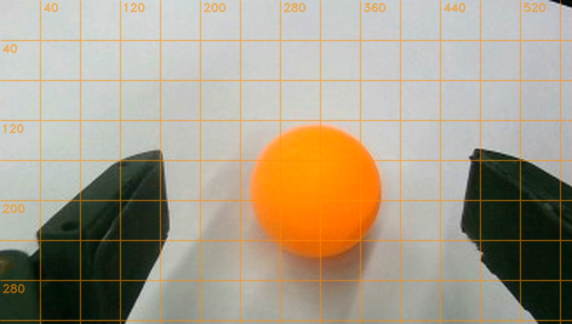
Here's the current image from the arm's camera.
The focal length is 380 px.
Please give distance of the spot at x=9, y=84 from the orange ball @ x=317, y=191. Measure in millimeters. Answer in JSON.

{"result_mm": 142}

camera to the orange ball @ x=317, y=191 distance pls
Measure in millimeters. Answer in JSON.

{"result_mm": 102}

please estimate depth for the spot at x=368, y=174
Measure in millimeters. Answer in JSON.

{"result_mm": 107}

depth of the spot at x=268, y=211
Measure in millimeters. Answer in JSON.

{"result_mm": 109}

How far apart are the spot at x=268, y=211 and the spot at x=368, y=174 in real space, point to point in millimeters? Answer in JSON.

{"result_mm": 30}

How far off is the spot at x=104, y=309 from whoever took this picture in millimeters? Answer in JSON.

{"result_mm": 64}

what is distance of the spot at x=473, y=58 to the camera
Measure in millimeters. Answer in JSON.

{"result_mm": 208}

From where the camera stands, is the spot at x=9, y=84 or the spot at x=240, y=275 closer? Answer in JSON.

{"result": "spot at x=240, y=275"}

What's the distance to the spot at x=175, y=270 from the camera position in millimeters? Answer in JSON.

{"result_mm": 118}

